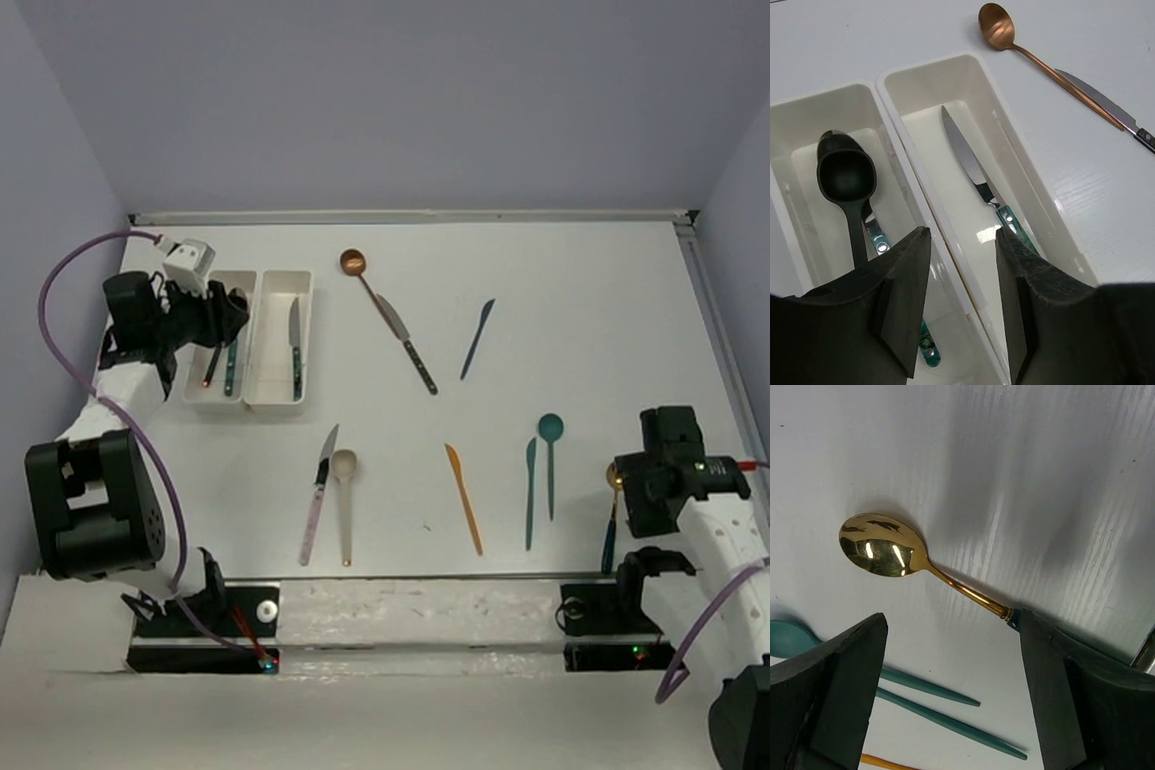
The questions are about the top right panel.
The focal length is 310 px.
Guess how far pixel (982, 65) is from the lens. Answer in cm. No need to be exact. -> It's 28cm away.
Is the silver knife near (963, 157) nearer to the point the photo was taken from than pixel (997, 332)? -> no
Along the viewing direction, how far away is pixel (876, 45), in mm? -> About 340mm.
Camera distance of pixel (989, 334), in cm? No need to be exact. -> The depth is 21cm.
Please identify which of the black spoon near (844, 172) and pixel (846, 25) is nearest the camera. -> That would be the black spoon near (844, 172).
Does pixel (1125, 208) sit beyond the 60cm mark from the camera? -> no
